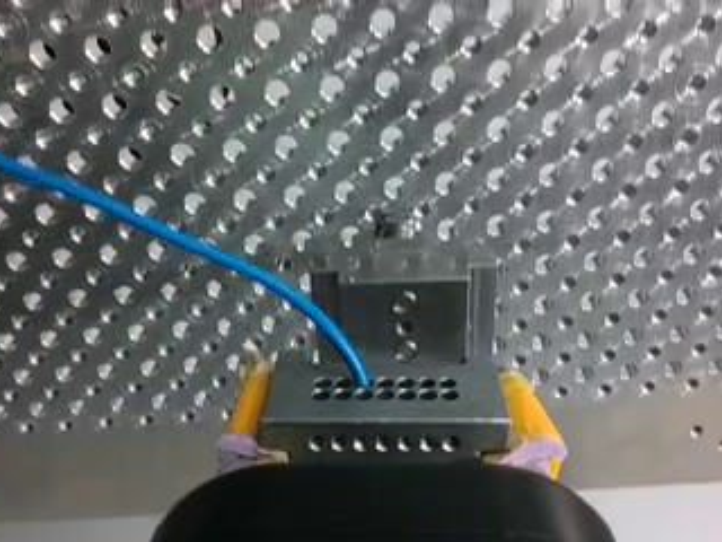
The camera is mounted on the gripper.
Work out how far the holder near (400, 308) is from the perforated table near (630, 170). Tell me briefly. The distance from the holder near (400, 308) to the perforated table near (630, 170) is 14.7 centimeters.
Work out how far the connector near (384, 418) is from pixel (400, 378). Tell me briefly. The distance from the connector near (384, 418) to pixel (400, 378) is 1.5 centimeters.
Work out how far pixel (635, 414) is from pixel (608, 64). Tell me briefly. The distance from pixel (635, 414) to pixel (608, 64) is 16.9 centimeters.
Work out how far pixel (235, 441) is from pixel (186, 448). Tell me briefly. The distance from pixel (235, 441) to pixel (186, 448) is 23.5 centimeters.
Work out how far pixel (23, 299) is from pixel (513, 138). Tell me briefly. The distance from pixel (23, 299) to pixel (513, 138) is 21.5 centimeters.
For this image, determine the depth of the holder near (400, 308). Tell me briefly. From where the picture was taken, the holder near (400, 308) is about 15.7 centimeters away.
